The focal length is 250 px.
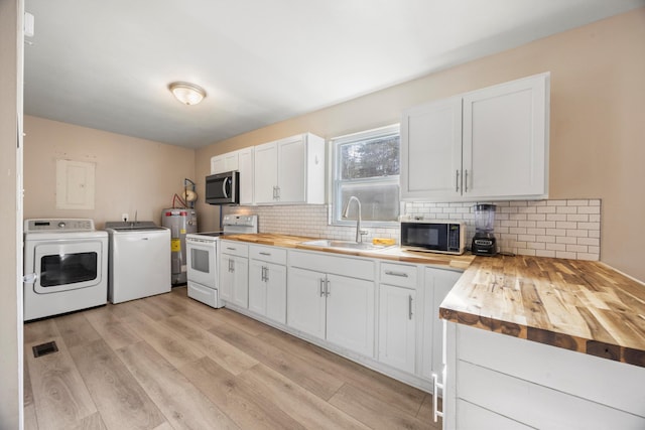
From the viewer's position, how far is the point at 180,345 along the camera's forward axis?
7.36 feet

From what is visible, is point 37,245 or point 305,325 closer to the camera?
point 305,325

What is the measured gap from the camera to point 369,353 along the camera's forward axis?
6.22 feet

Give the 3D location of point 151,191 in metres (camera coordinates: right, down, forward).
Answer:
(-3.01, -0.41, 4.36)

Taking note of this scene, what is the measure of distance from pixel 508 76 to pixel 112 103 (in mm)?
3990

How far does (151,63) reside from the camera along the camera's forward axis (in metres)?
2.12

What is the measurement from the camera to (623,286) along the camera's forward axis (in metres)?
1.07

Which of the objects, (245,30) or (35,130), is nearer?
(245,30)

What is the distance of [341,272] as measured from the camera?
2.04 m

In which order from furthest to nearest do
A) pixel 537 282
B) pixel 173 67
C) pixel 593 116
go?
pixel 173 67 → pixel 593 116 → pixel 537 282

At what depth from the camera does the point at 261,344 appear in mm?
2268

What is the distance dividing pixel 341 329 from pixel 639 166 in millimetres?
2249

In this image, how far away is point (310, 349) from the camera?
2.19m

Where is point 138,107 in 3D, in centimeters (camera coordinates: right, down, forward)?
(-222, -130, 298)

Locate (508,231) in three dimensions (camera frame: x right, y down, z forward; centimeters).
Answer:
(143, 12, 190)

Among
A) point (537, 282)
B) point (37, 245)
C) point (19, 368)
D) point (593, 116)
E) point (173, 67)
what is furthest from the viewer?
point (37, 245)

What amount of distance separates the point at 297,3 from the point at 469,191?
65.9 inches

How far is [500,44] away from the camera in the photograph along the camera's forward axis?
1.84m

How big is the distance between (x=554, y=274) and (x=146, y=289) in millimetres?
4438

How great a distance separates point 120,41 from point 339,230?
8.10 feet

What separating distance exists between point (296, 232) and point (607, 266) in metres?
2.74

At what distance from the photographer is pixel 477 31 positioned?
5.63 feet
